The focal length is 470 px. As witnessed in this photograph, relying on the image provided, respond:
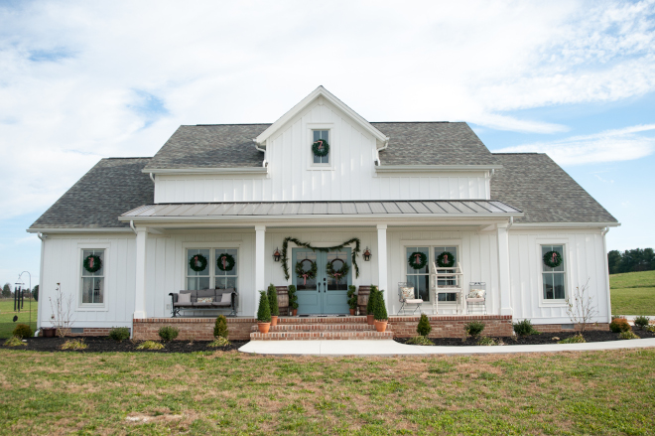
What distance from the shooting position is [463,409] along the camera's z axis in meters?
6.04

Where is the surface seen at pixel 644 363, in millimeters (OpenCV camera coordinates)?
(5587, 2571, 8359)

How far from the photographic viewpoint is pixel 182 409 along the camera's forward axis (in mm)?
6125

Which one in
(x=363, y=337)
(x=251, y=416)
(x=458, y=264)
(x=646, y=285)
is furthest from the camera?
(x=646, y=285)

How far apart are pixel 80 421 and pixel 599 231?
577 inches

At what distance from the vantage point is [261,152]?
16016 millimetres

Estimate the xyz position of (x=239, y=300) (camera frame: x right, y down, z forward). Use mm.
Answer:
(-2690, 2523, 14531)

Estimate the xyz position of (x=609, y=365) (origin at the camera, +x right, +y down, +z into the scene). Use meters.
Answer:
(4.93, 2.58, 8.28)

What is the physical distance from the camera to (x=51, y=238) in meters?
14.7

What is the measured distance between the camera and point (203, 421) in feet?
18.6

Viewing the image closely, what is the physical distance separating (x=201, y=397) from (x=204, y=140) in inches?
467

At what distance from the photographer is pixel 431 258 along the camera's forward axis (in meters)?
14.8

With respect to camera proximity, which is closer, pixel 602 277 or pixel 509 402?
pixel 509 402

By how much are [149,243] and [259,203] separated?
11.8 feet

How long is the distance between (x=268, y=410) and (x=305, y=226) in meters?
8.08

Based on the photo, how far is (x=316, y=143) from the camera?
1489 centimetres

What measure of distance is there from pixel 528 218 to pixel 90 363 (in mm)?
12392

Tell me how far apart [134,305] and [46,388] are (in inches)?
291

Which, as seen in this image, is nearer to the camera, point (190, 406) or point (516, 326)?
point (190, 406)

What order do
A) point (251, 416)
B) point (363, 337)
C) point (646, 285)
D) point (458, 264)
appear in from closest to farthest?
point (251, 416) < point (363, 337) < point (458, 264) < point (646, 285)

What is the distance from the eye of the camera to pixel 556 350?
10.2 m

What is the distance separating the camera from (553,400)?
6344 millimetres

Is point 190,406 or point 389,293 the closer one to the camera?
point 190,406
